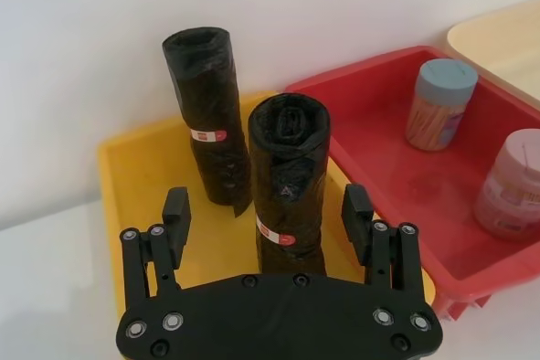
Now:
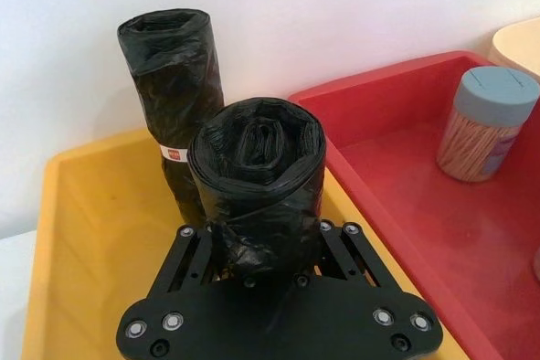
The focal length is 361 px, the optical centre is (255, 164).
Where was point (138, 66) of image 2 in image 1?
[181, 73]
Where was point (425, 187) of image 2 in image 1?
[395, 157]
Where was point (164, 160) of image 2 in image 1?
[193, 141]
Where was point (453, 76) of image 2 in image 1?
[414, 66]
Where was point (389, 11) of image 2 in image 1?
[363, 16]
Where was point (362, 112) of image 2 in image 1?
[344, 98]
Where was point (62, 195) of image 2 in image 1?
[112, 173]
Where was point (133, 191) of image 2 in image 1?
[162, 169]
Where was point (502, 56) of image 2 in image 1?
[453, 49]
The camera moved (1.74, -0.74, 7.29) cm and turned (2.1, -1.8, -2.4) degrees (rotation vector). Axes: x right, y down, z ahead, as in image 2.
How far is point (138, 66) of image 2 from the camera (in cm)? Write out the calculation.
Match in image 1: (181, 73)
Lens distortion: small
Corrected for the turn = (181, 73) rotated by (-2.1, 1.8, 2.4) degrees = (197, 85)
Parallax in x = 197 - 138 = 59 px
Pixels from centre = 197 - 255 = -58 px
Depth = (focal length * move right - pixels from centre * move ahead) / parallax = (361 * 1.74 - (-58) * 7.29) / 59 = (628.14 - (-422.82)) / 59 = 1050.96 / 59 = 17.8 cm
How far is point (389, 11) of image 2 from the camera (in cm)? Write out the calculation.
Match in image 1: (363, 16)
Lens distortion: small
Corrected for the turn = (363, 16) rotated by (-2.1, 1.8, 2.4) degrees = (380, 35)
Parallax in y = 35 - 11 = 24 px
Pixels from centre = 35 - 164 = -129 px
Depth = (focal length * move down - pixels from centre * move ahead) / parallax = (361 * (-0.74) - (-129) * 7.29) / 24 = (-267.14 - (-940.41)) / 24 = 673.27 / 24 = 28.1 cm
